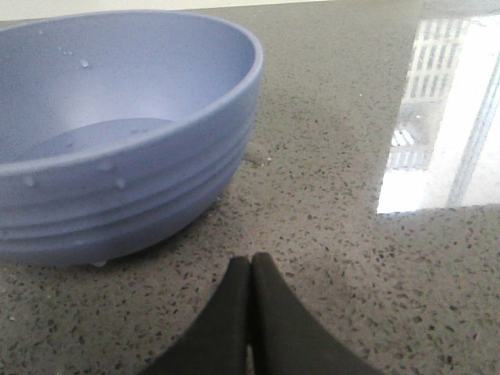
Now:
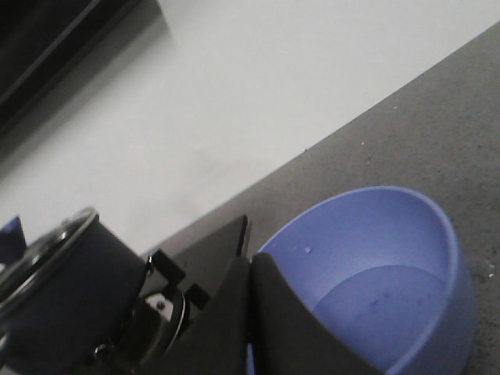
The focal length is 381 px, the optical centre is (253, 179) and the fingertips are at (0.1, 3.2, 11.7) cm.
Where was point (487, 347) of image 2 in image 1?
[228, 218]
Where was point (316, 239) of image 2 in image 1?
[100, 55]
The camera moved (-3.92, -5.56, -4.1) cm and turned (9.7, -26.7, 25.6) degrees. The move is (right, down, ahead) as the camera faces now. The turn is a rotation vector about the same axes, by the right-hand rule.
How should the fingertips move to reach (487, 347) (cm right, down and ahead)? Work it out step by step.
In image 1: (228, 218)
Lens distortion: small
Corrected for the turn = (228, 218) rotated by (-9.7, 26.7, -25.6) degrees = (450, 256)
Parallax in y = 256 - 347 = -91 px
Pixels from centre = 256 - 179 = 77 px
Depth = (focal length * move down - pixels from centre * move ahead) / parallax = (381 * (-5.56) - 77 * (-4.1)) / (-91) = (-2118.36 - (-315.7)) / (-91) = -1802.66 / (-91) = 19.8 cm
Right of the camera = (x - centre x) * depth / focal length = (487 - 253) * 19.8 / 381 = 12.2 cm
Down from the camera = (y - centre y) * depth / focal length = (347 - 179) * 19.8 / 381 = 8.7 cm
Offset = (right, down, depth) - fingertips = (12.2, 8.7, 19.8) - (0.1, 3.2, 11.7) = (12.1, 5.5, 8.1) cm
Between the fingers? no
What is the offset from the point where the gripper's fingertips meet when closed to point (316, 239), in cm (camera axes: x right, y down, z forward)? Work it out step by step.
In image 1: (100, 55)
Lens distortion: small
Corrected for the turn = (100, 55) rotated by (-9.7, 26.7, -25.6) degrees = (262, 162)
Parallax in y = 162 - 239 = -77 px
Pixels from centre = 162 - 179 = -17 px
Depth = (focal length * move down - pixels from centre * move ahead) / parallax = (381 * (-5.56) - (-17) * (-4.1)) / (-77) = (-2118.36 - 69.7) / (-77) = -2188.06 / (-77) = 28.4 cm
Right of the camera = (x - centre x) * depth / focal length = (316 - 253) * 28.4 / 381 = 4.7 cm
Down from the camera = (y - centre y) * depth / focal length = (239 - 179) * 28.4 / 381 = 4.5 cm
Offset = (right, down, depth) - fingertips = (4.7, 4.5, 28.4) - (0.1, 3.2, 11.7) = (4.6, 1.3, 16.7) cm
Between the fingers? no
